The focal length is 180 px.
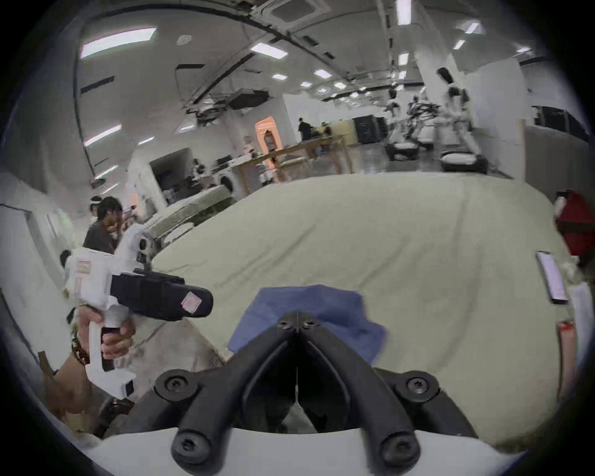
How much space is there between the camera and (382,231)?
43.9cm

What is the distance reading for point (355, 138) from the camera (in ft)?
21.887

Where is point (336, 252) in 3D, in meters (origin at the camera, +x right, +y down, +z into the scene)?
(0.095, 0.036, 0.422)

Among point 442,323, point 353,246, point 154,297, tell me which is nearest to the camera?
point 154,297

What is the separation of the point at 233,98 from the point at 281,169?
180.64 inches

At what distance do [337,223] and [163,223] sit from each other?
1753mm

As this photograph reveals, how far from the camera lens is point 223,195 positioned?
208.6cm

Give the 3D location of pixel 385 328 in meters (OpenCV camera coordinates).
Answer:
(0.134, 0.137, 0.223)

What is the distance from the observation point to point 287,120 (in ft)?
19.702

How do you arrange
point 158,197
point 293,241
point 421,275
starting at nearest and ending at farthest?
point 421,275 → point 293,241 → point 158,197

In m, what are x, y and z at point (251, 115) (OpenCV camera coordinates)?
(-2.087, -5.585, 6.572)

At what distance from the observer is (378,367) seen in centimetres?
17.8

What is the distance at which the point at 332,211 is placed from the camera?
2.097 ft

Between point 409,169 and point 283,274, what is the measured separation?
3.031 metres

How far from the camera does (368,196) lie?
676 mm

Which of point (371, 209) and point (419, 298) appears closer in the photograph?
point (419, 298)

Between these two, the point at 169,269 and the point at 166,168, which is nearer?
the point at 169,269

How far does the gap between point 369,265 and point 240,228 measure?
58.6 centimetres

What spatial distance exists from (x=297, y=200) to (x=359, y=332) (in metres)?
0.741

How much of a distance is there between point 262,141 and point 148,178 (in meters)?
5.087

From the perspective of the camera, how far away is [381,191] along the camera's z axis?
688 millimetres

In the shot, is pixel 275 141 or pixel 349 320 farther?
pixel 275 141

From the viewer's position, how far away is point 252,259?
501mm
